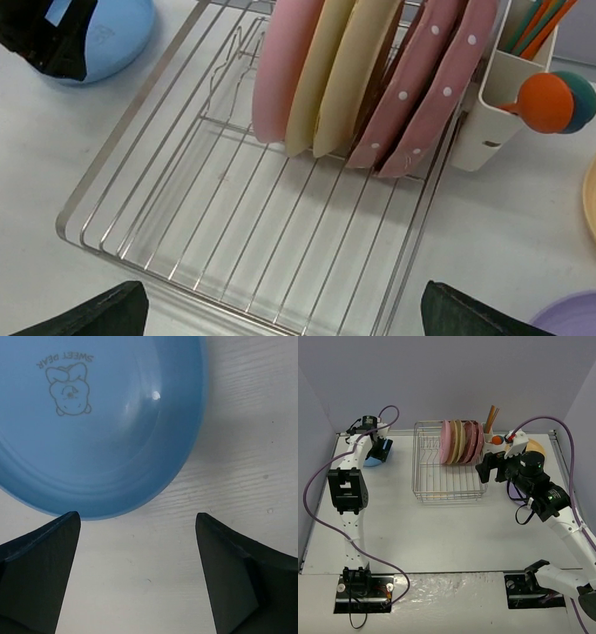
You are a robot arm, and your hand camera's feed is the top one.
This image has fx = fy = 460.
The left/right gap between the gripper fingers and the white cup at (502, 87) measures 188 mm to the right.
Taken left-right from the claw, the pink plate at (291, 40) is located 6 mm to the right.
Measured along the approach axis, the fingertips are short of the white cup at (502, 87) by 266 mm.
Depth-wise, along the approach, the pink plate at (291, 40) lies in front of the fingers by 265 mm.
